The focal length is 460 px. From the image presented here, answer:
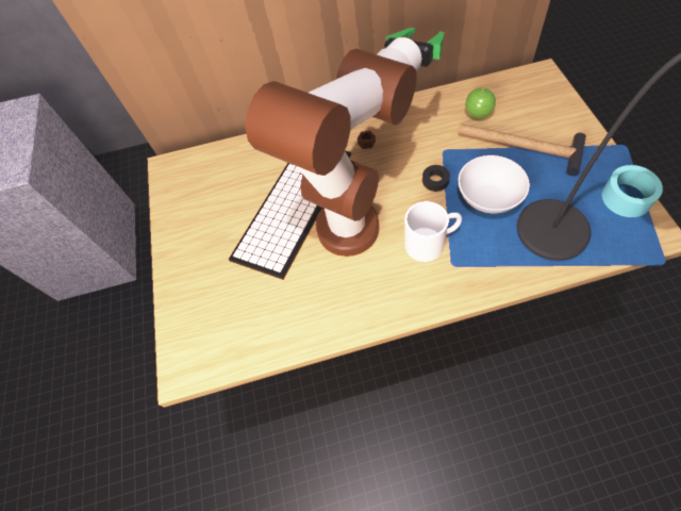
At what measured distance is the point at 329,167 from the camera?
66.2 centimetres

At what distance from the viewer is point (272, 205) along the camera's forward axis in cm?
102.8

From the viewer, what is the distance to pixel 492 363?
1.584 metres

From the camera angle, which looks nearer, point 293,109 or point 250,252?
point 293,109

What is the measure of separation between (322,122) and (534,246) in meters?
0.536

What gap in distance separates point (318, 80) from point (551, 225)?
0.690 metres

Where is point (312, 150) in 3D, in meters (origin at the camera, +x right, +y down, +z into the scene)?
(-0.036, -0.137, 0.600)

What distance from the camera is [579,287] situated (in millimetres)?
1682

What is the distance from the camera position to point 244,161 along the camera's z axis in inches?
44.37

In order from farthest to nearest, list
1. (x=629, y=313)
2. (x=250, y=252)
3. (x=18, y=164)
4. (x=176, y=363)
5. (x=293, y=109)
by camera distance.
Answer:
(x=629, y=313) → (x=18, y=164) → (x=250, y=252) → (x=176, y=363) → (x=293, y=109)

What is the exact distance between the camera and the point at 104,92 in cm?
204.1

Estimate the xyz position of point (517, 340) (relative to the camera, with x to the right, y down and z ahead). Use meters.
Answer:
(0.640, 0.305, 1.613)

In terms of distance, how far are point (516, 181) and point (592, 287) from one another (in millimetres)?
950

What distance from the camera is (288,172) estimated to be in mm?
1071

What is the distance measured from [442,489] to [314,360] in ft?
2.774

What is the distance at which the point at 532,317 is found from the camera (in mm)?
1647

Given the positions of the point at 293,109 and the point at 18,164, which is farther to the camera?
the point at 18,164
